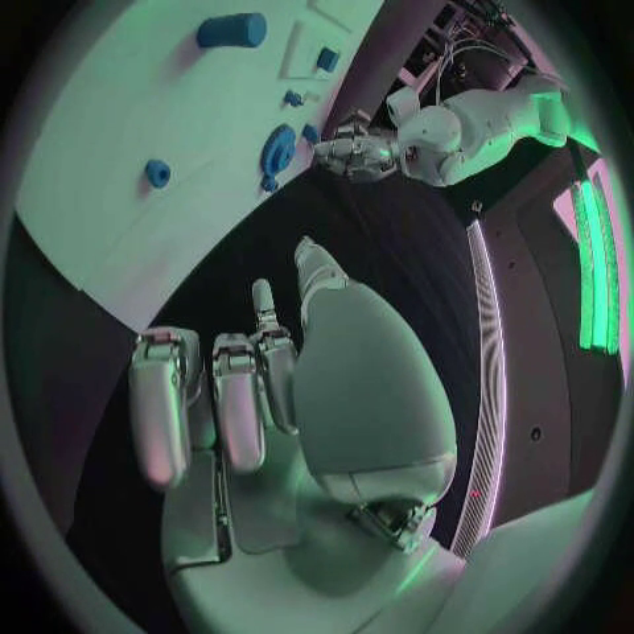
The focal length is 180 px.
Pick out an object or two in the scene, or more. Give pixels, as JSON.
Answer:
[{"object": "board", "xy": [119, 147]}]

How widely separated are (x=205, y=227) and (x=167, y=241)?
0.181 feet

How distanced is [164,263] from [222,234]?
95 mm

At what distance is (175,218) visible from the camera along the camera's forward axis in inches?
4.85

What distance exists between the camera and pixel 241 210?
0.738 ft

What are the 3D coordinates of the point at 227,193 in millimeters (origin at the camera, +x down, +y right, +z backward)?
(-116, -99, -176)

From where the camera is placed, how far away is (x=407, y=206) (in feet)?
3.904

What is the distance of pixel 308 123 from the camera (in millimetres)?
216

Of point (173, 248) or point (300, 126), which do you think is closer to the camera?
point (173, 248)

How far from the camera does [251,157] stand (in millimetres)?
170

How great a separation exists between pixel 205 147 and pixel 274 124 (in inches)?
3.93

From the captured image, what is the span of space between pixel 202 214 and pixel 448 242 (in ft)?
6.023

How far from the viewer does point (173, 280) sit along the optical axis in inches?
6.64

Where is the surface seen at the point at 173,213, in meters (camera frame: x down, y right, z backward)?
(-0.073, -0.122, -0.117)

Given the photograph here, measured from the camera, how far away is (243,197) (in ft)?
0.689

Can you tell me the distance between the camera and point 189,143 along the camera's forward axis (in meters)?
0.084
